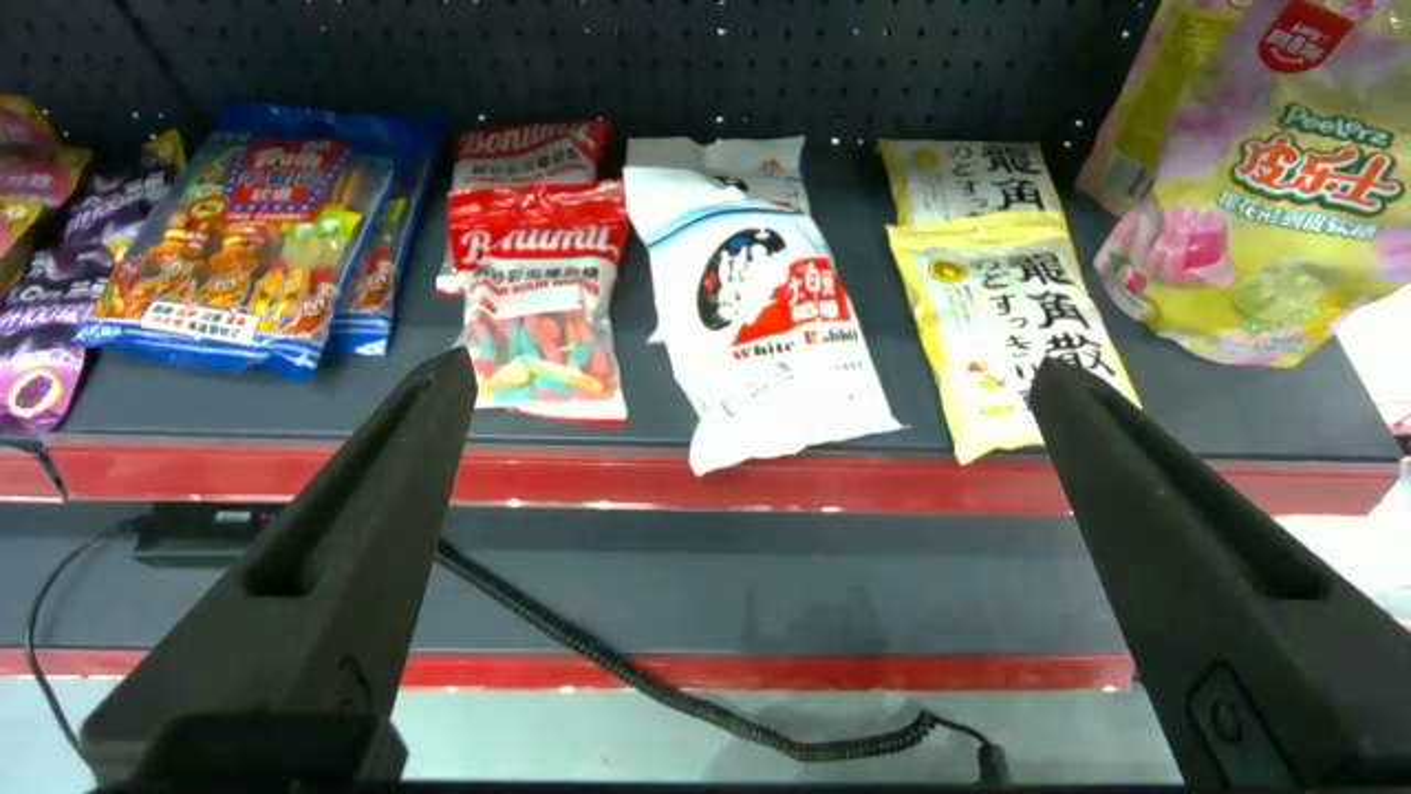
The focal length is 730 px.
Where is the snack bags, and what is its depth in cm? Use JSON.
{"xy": [774, 287], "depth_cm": 45.2}
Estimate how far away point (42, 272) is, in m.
0.529
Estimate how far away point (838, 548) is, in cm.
80.3
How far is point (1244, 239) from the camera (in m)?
0.436
